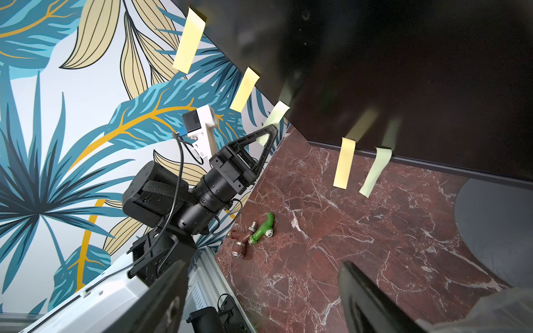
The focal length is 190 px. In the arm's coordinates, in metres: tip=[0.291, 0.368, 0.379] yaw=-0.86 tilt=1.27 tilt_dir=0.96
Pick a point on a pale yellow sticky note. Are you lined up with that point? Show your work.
Pale yellow sticky note: pixel (195, 24)
Spot straight below the gripper: (397, 318)
Error right in the image ≈ -0.035 m
Error up in the image ≈ 0.220 m
Image right, in the arm's axes = (cos(yaw), sin(yaw)) = (cos(-0.86), sin(-0.86)) = (0.652, -0.758)
Image up, in the arm's axes = (-sin(yaw), cos(yaw)) = (0.758, 0.652)
Move = error right · image right + error up · image up = -0.035 · (0.652, -0.758) + 0.220 · (0.758, 0.652) = (0.144, 0.170) m
New position = tip + move = (0.291, 0.368) + (0.144, 0.170) = (0.435, 0.538) m
Length of the move = √(0.144² + 0.170²) = 0.223 m
Lined up (within 0.02 m)? 0.223 ≥ 0.02, so no
